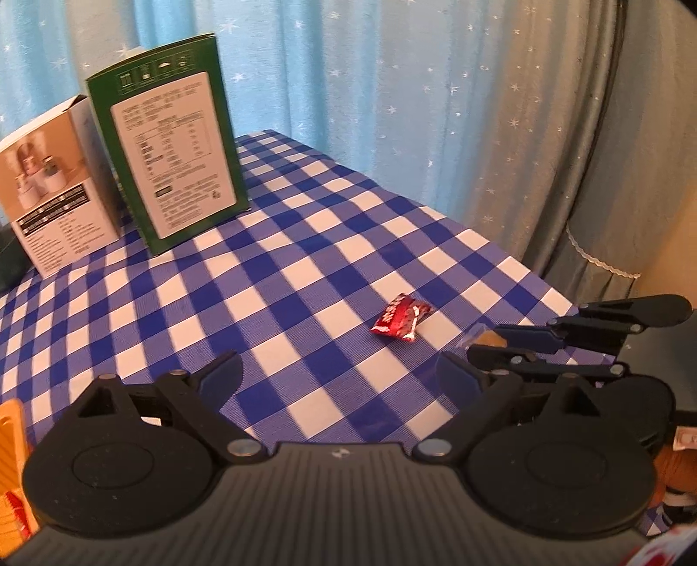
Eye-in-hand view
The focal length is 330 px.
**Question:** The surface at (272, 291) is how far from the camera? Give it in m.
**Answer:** Around 0.27 meters.

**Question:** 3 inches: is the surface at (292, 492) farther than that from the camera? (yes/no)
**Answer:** No.

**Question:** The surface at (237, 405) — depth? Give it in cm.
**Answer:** Around 20 centimeters.

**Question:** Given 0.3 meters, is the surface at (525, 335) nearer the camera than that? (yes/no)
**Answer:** Yes.

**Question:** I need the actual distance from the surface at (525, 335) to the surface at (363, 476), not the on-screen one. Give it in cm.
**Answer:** Around 18 centimeters.

